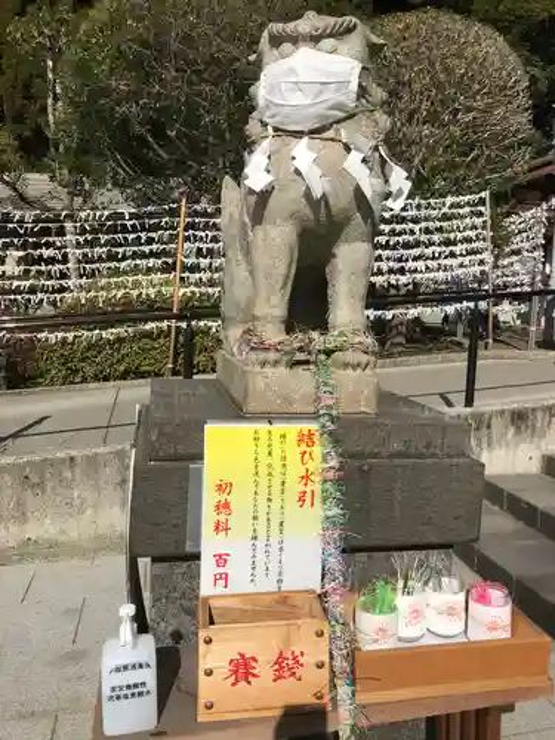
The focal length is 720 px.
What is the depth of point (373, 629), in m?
2.027
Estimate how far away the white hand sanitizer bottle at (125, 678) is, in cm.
195.2
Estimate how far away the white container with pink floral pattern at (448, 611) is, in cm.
209.4
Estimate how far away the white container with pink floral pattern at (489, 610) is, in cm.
206.1
